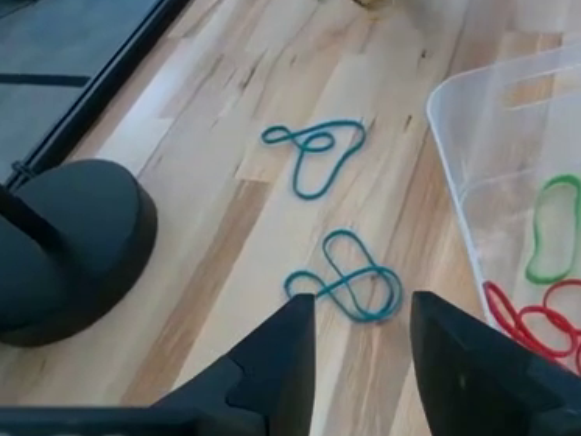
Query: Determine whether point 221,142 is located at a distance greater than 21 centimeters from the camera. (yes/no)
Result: yes
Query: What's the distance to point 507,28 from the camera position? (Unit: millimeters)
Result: Around 396 millimeters.
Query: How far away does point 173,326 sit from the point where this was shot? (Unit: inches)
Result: The camera is 12.9 inches from point 173,326.
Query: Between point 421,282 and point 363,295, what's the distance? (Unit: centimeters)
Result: About 3.5 centimeters, straight-line.
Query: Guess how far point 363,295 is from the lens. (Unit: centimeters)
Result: Close to 29.7 centimeters.
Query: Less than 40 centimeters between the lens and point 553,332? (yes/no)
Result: yes
